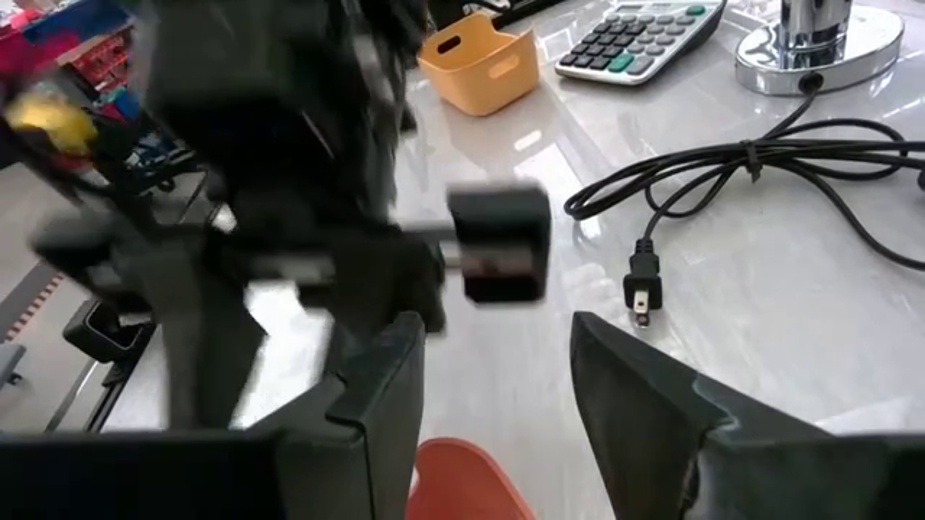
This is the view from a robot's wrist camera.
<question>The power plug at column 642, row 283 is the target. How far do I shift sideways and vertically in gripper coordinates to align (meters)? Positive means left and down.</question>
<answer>(-0.083, 0.043)</answer>
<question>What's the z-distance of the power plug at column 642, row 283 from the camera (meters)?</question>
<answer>0.246</answer>
